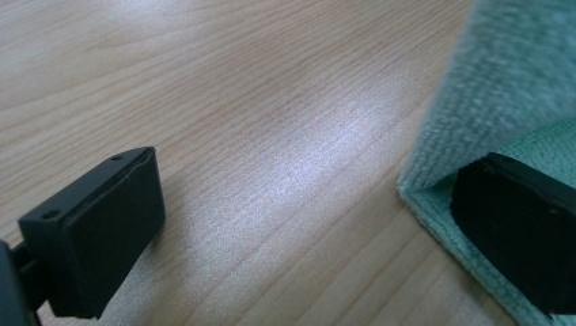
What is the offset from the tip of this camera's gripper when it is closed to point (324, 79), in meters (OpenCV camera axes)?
(0.004, -0.040, 0.005)

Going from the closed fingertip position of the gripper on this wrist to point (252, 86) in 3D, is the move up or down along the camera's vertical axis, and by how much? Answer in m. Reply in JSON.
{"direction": "up", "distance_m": 0.036}

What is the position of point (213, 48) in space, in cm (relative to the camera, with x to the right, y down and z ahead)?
(-3.0, -4.8, 12.2)

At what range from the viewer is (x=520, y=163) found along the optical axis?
73 millimetres

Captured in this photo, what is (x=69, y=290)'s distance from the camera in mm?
57

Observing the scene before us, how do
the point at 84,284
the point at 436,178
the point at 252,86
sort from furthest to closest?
the point at 252,86 > the point at 436,178 > the point at 84,284

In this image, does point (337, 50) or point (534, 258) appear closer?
point (534, 258)

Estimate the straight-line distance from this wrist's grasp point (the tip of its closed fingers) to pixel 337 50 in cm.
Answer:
5.6

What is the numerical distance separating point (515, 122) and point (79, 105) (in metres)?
0.137

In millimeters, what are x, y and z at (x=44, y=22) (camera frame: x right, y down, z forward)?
(-105, -60, 126)

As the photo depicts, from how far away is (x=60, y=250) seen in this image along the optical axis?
54mm

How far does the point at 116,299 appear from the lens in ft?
0.276

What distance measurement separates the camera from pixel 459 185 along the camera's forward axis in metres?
0.081

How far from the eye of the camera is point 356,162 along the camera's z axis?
103 mm

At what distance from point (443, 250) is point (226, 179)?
72mm

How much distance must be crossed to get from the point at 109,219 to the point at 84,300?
1.6 cm

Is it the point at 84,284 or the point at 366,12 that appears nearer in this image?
the point at 84,284

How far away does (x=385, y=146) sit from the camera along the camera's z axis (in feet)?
0.347

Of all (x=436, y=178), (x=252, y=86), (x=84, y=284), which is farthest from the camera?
(x=252, y=86)

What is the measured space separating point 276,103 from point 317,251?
56 millimetres

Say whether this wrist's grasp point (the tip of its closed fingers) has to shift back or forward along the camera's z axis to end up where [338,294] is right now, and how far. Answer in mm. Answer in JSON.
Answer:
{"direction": "back", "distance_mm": 26}

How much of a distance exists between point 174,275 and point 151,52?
0.089 meters

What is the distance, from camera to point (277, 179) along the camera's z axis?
0.100m

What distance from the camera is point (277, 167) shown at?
10.2 cm

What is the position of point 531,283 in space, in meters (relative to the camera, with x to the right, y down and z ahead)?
(0.053, 0.026, 0.063)

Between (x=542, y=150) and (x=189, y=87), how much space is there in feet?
0.410
